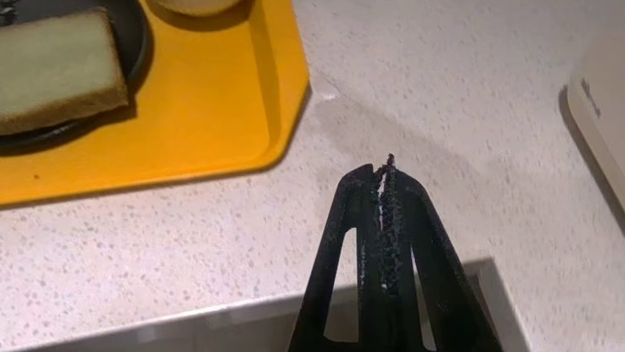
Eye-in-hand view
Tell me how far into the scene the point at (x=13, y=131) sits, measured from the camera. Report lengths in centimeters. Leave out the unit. 39.8
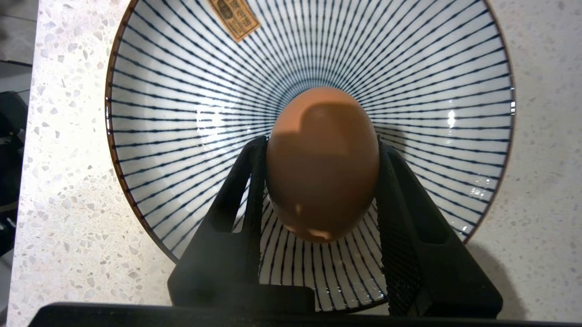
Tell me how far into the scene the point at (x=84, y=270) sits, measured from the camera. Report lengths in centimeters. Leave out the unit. 14.9
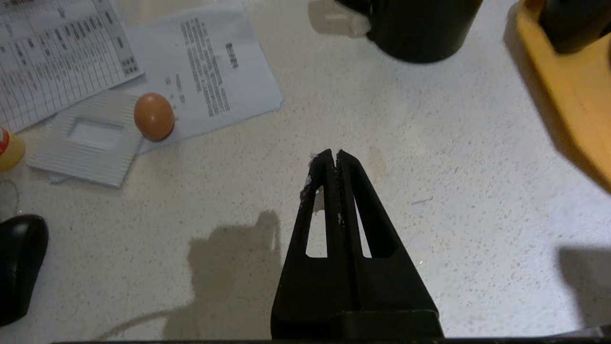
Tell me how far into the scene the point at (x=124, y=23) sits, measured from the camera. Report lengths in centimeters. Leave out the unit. 46.4
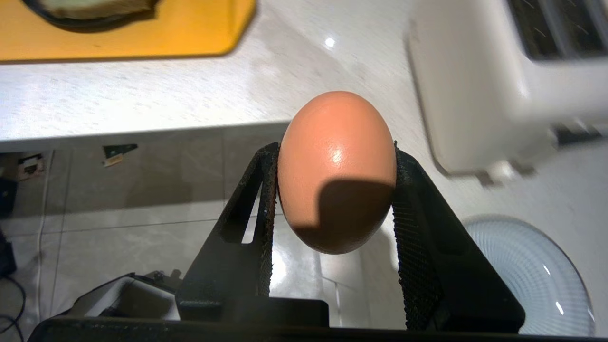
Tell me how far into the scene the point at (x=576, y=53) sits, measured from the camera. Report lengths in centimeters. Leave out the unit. 24.7
